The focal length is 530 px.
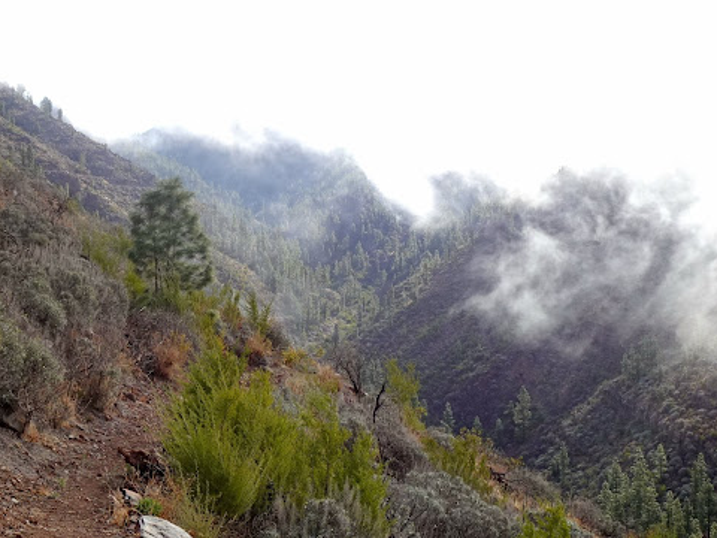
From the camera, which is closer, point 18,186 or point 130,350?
point 130,350

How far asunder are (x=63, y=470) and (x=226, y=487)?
1.97 meters

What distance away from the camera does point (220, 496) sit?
4.48 m

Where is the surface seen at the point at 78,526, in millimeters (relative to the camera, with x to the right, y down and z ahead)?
(-2187, 2013, 4040)

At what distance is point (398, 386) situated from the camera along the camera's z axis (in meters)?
17.9

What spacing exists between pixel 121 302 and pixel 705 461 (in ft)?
279

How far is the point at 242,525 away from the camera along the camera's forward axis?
4.59 m

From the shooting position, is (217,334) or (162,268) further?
(162,268)

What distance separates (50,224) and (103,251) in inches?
73.9

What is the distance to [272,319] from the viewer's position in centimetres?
1772

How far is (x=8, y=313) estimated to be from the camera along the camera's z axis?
6.47 m

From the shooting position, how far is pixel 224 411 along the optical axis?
5403mm

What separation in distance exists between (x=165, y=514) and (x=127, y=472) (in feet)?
3.39

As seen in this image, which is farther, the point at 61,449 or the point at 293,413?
the point at 293,413

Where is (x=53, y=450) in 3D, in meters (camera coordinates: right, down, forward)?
(-3.27, 1.94, 5.52)

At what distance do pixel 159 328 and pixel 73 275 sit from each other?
86.9 inches

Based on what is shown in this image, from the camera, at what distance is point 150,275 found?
54.1 ft

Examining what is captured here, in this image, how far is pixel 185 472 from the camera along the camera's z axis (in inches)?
190

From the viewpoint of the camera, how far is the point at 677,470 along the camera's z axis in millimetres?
73093

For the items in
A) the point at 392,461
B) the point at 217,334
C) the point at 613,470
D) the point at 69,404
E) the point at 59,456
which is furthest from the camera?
the point at 613,470

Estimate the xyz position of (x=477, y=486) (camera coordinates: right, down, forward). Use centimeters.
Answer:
(234, 429, 1044)

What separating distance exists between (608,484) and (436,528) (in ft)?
225

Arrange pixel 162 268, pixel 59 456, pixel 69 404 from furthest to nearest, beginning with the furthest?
pixel 162 268 > pixel 69 404 > pixel 59 456
